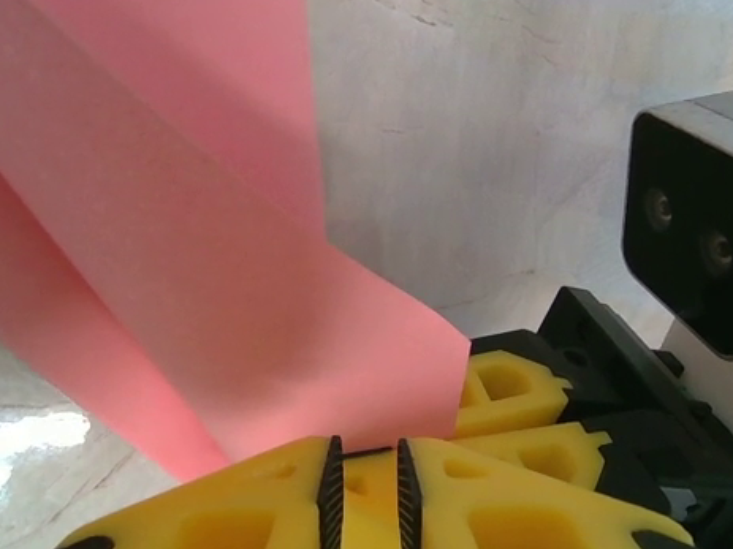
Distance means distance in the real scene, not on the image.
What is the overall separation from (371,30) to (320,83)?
18 mm

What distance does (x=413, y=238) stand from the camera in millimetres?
172

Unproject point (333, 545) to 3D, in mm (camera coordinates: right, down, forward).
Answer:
(-5, 38, 89)

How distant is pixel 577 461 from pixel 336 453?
0.06m

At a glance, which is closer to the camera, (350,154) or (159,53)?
(159,53)

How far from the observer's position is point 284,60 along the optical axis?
115 mm

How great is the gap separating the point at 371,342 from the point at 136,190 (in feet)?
0.15

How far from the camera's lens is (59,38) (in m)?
0.08

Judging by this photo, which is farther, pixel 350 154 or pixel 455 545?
pixel 350 154

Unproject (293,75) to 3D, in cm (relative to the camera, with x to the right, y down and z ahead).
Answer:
(-1.4, -3.9, 11.8)

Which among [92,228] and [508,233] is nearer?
[92,228]

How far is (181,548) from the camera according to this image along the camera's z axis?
6.9 cm

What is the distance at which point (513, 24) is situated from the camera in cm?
17.7

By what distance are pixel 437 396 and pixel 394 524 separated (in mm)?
23

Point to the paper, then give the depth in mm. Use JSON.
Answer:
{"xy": [152, 219], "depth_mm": 101}

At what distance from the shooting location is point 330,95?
0.426 ft

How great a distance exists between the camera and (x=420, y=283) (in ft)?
0.60

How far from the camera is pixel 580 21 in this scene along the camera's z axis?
0.21 metres
